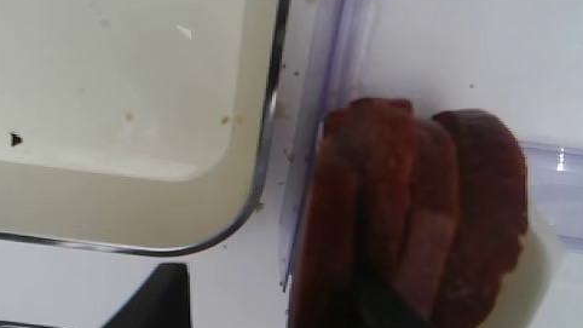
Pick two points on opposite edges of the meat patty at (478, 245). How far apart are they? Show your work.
Physical span ~ 5.0 cm
Edge pixels: (478, 325), (480, 112)
Span in the image = sqrt((480 - 478)**2 + (325 - 112)**2) = 213 px
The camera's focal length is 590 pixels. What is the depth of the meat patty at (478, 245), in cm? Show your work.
Depth = focal length * physical span / span in the image = 590 * 5.0 / 213 = 13.8 cm
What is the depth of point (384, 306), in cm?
9.8
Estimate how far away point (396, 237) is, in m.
0.119
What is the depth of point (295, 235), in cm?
19.2
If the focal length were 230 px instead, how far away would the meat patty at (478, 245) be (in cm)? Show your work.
Depth = focal length * physical span / span in the image = 230 * 5.0 / 213 = 5.4 cm
